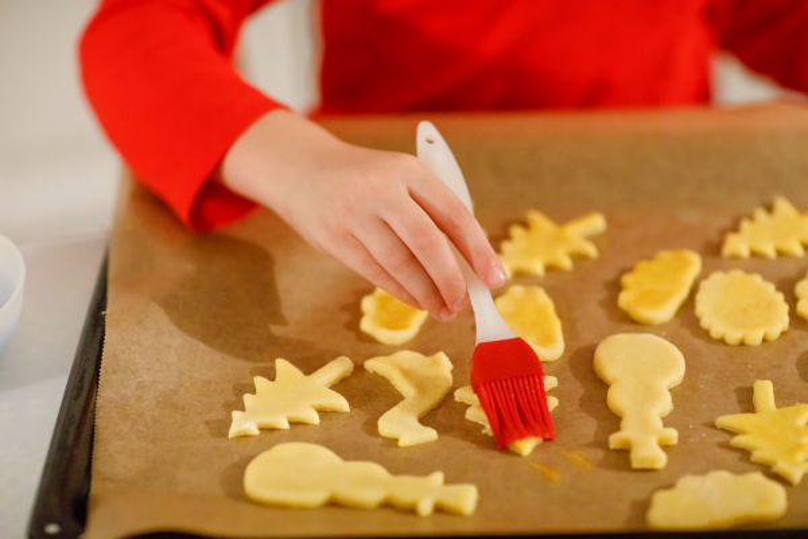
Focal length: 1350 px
The camera's distance to the pastry brush comes out to 60.5 centimeters.
The round scalloped cookie near (741, 307) sits 65.6 centimeters from the camera.
Relative to the camera, the white brush handle sits at a depth of 62.3 centimeters.
